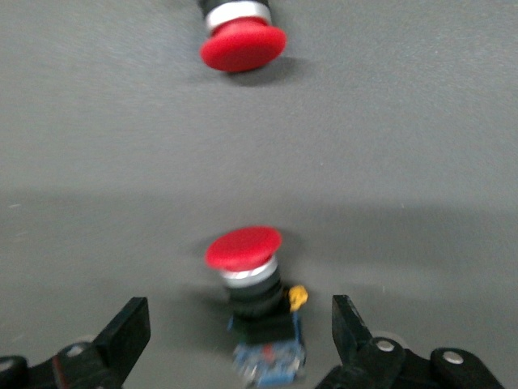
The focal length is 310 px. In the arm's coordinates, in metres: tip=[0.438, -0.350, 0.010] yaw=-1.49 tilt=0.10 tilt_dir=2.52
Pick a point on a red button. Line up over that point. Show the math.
Red button: at (251, 304)
Where the gripper would land: (241, 316)
Error right in the image ≈ 0.006 m
Error up in the image ≈ 0.012 m
Image right, in the arm's axes = (cos(yaw), sin(yaw)) = (cos(-1.49), sin(-1.49)) = (0.081, -0.997)
Image up, in the arm's axes = (-sin(yaw), cos(yaw)) = (0.997, 0.081)
Move = error right × image right + error up × image up = 0.006 × (0.081, -0.997) + 0.012 × (0.997, 0.081) = (0.012, -0.005) m
Goal = tip + move = (0.438, -0.350) + (0.012, -0.005) = (0.450, -0.355) m
Distance to move = √(0.012² + (-0.005)²) = 0.013 m
Lined up before the move (within 0.02 m)? 0.013 < 0.02, so yes
